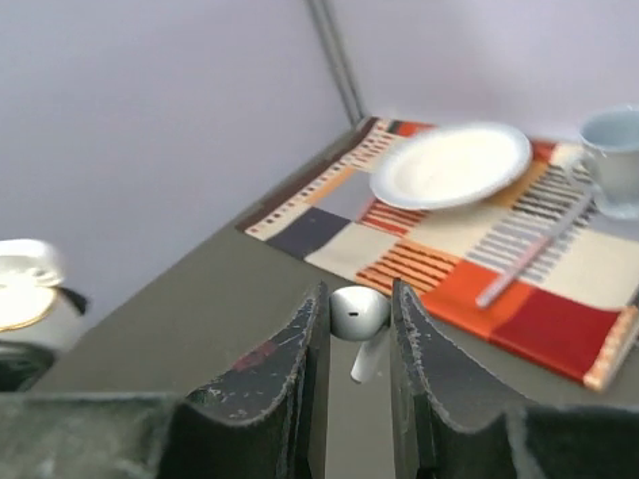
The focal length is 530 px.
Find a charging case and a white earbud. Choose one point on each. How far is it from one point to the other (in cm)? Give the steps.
Charging case: at (20, 306), depth ≈ 22.2 cm
White earbud: at (358, 307), depth ≈ 12.6 cm
Difference across the image ≈ 14.7 cm
Depth difference = 22.2 - 12.6 = 9.6 cm
Distance = √(difference across the image² + depth difference²) = √(14.7² + 9.6²) = 17.6 cm
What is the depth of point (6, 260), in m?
0.23
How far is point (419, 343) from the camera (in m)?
0.10
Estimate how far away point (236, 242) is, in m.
0.76
